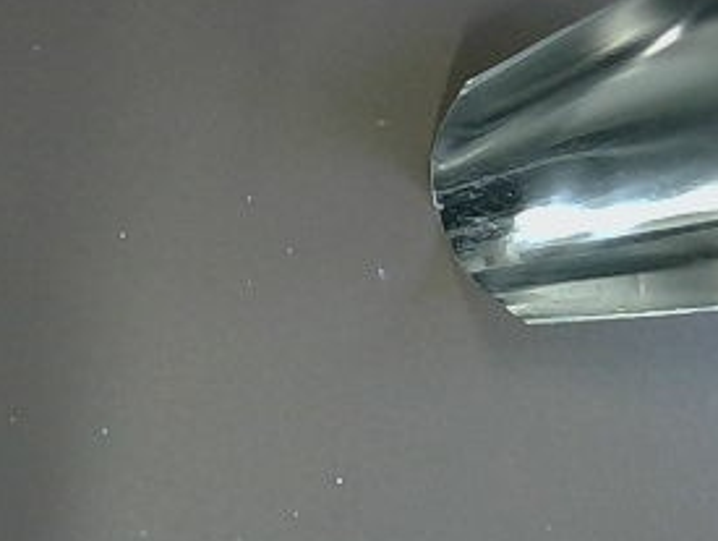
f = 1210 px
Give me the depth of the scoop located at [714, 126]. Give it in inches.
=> 13.0 in or so.
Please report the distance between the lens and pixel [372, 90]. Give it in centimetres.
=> I'd estimate 34.7 cm.
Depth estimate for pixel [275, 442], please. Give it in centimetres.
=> Depth: 35.3 cm.
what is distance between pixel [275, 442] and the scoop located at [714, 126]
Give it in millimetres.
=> About 152 mm, straight-line.
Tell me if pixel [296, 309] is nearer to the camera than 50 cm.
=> Yes
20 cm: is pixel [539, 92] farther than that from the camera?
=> Yes
